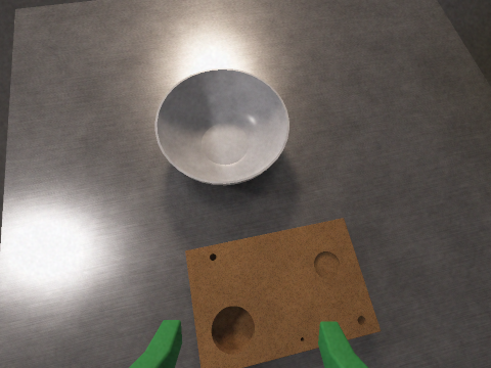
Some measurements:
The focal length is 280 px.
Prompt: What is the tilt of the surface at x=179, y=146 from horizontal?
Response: 50°.

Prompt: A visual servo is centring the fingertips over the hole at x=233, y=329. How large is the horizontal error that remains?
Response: 2.9 cm.

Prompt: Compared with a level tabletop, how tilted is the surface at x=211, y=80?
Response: 72°.

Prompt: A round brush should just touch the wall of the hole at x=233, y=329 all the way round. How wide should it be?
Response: 5.1 cm.

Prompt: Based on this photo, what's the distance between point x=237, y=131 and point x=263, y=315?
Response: 28.2 cm.

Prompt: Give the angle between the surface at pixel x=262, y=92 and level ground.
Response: 71°.

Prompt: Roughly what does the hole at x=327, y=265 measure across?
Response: 3.4 cm.

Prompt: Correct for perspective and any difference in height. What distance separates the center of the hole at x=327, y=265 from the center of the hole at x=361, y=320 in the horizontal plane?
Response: 7.4 cm.

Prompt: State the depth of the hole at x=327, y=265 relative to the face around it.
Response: 0.4 cm.

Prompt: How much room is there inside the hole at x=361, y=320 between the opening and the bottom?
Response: 0.5 cm.

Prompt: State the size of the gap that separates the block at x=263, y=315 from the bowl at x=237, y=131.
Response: 7.3 cm.

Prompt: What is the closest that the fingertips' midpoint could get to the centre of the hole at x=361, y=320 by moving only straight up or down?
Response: 14.5 cm.

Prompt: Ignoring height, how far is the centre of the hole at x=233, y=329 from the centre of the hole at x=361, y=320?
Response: 15.5 cm.

